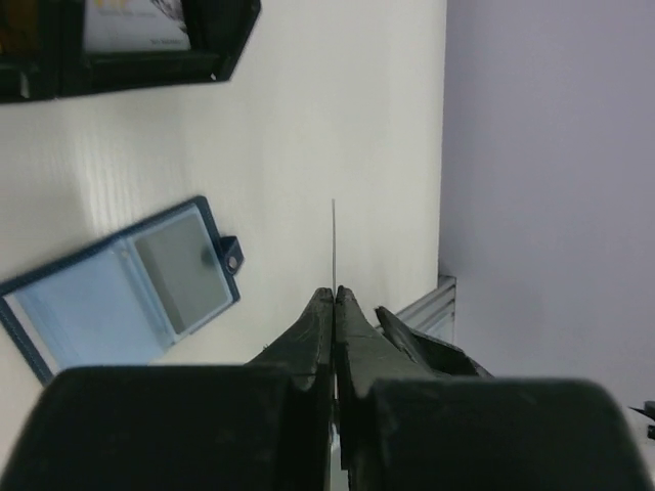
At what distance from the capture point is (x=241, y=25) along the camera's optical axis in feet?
0.878

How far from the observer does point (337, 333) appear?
0.098 meters

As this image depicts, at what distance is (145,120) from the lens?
28.9 centimetres

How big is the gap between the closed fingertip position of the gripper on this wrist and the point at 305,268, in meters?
0.297

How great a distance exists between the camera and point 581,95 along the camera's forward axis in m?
0.581

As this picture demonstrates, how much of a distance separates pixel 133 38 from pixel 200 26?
49mm

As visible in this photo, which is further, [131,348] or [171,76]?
[131,348]

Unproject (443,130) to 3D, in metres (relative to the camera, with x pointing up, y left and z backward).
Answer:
(0.210, -0.201, -0.723)

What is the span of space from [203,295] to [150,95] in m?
0.160

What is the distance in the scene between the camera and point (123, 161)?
11.05 inches

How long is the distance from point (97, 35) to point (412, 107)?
43.0 cm

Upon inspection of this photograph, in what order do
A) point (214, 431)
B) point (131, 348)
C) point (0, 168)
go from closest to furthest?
point (214, 431)
point (0, 168)
point (131, 348)

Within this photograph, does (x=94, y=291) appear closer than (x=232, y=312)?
Yes

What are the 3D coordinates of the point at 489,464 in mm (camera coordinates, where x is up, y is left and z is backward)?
(-16, -12, -29)

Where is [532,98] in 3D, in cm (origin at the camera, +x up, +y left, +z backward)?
(23.1, -31.3, -62.1)

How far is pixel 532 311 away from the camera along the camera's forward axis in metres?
0.703

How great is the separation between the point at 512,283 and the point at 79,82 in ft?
2.279

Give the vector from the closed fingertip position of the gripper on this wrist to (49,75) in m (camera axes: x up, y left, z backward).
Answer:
(0.108, 0.148, -0.056)

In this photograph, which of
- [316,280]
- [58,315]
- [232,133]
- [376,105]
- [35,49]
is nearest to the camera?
[35,49]

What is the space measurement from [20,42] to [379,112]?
1.268 feet

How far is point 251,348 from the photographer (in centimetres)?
39.8

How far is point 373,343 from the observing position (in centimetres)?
9.2

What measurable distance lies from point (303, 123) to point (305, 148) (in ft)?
0.085

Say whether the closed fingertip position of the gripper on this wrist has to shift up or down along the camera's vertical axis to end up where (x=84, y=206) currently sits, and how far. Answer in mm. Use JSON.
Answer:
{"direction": "up", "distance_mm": 46}

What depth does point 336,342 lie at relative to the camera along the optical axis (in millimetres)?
93

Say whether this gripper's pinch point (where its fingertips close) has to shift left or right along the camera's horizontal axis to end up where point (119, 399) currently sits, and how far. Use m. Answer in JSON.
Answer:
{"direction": "left", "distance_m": 0.018}

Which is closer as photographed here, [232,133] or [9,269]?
[9,269]
